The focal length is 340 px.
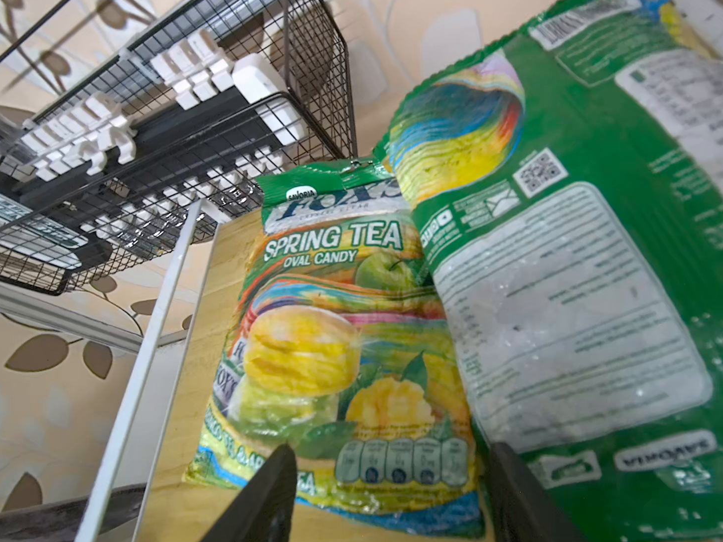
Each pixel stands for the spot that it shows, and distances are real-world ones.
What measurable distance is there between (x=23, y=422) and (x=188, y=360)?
77.6 cm

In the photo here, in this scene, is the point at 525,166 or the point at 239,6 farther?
the point at 239,6

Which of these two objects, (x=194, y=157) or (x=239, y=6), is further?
(x=239, y=6)

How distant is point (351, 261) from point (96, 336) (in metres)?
0.947

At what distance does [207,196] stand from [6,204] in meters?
0.161

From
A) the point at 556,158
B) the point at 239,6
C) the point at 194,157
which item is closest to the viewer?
the point at 556,158

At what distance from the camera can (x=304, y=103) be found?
0.202 metres

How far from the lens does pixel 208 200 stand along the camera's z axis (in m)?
0.257

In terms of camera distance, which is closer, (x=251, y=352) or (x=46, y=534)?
(x=251, y=352)

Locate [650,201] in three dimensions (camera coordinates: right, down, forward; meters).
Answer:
(0.079, -0.018, 0.084)

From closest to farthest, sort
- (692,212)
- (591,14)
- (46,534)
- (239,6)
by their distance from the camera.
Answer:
(692,212) → (591,14) → (239,6) → (46,534)

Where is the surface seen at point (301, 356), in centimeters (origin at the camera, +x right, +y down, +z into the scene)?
(-2.0, 2.8, 12.1)

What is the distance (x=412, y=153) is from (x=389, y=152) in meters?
0.017

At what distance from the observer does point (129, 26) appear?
33.5 centimetres

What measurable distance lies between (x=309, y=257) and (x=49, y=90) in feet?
1.404

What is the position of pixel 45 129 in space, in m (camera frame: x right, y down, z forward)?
(-0.207, -0.088, 0.243)

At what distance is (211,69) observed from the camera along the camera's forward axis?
0.661ft

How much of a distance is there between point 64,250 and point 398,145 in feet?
1.176

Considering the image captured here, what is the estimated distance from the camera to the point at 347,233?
146mm

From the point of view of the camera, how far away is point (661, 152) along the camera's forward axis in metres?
0.088

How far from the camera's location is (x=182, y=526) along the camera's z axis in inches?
6.33

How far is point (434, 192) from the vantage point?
0.126 meters

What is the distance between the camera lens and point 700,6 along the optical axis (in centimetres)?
11.6
